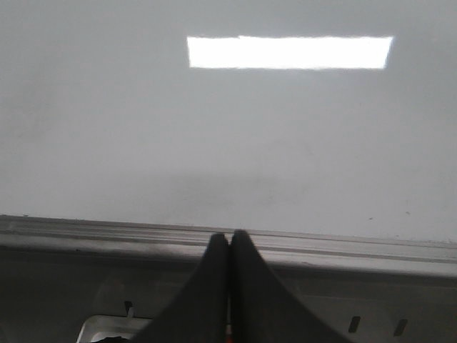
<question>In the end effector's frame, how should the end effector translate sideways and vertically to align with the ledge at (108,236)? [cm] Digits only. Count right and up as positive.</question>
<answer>[-7.3, -4.3]</answer>
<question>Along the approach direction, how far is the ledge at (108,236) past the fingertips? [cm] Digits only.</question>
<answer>8.4</answer>
